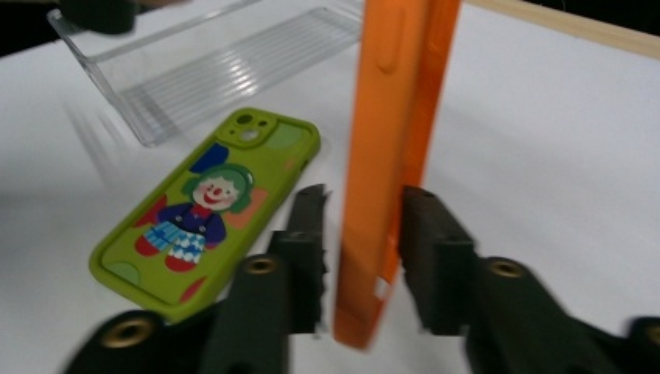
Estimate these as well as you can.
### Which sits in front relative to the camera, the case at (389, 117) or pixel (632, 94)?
the case at (389, 117)

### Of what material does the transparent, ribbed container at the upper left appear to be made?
Clear plastic

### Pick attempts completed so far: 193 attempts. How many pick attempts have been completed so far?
193 attempts

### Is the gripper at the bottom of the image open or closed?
Closed on an orange object

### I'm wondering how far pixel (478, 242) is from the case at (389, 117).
14.1 centimeters

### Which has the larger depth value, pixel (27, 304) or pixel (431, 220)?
pixel (27, 304)

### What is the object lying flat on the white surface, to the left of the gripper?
It is a green phone case decorated with a clown.

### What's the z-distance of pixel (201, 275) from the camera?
17.1 centimeters

